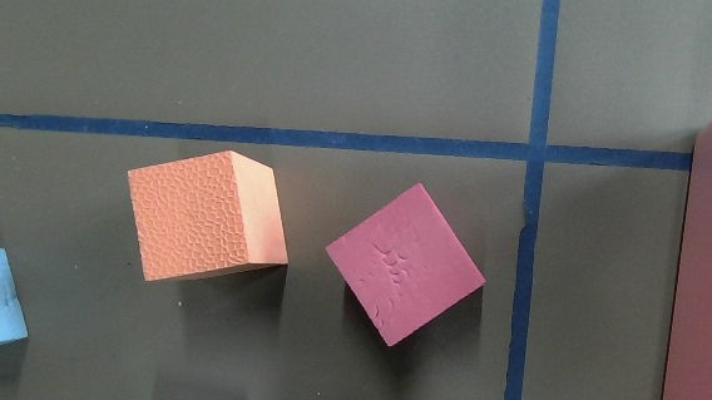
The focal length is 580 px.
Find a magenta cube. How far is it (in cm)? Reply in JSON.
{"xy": [405, 265], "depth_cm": 29.5}
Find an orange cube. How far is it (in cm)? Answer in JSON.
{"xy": [207, 216], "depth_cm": 30.4}
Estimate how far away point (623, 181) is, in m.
0.335
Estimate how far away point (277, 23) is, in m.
0.356
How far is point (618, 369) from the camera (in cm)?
33.9
